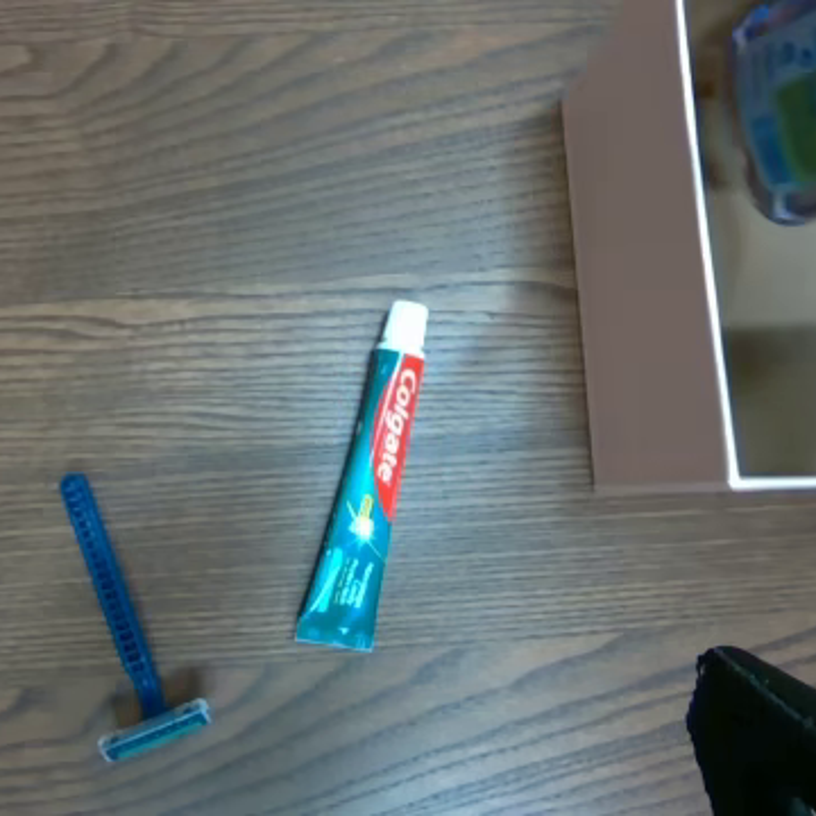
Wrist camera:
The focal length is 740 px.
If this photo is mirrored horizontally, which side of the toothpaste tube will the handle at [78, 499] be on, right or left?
Right.

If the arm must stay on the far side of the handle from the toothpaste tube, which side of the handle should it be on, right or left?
Left.

